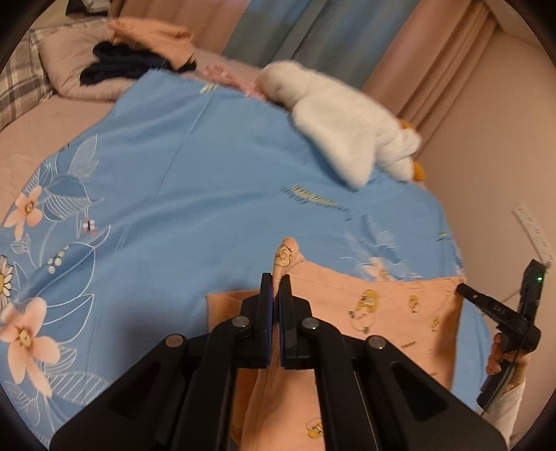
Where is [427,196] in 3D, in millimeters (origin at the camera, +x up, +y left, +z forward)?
(119, -583, 686)

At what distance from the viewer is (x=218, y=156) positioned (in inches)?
13.85

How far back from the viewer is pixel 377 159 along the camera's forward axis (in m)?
0.536

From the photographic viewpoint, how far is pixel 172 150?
0.313 meters

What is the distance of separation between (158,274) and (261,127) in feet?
1.210

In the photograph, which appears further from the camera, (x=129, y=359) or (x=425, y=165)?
(x=425, y=165)

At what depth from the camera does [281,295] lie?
100mm

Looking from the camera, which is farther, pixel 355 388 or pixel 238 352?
pixel 238 352

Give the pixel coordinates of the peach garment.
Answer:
(399,312)

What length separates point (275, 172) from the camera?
1.308 ft

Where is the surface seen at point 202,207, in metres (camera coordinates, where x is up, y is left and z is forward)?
(0.025, 0.099, 0.262)

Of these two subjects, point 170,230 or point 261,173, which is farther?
point 261,173

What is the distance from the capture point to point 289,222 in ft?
1.100

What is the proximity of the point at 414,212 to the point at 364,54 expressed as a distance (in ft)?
3.242

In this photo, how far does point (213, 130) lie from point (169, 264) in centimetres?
29.1

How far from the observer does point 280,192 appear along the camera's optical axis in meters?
0.371

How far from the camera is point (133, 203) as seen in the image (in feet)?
0.737

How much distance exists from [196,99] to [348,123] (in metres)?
0.351
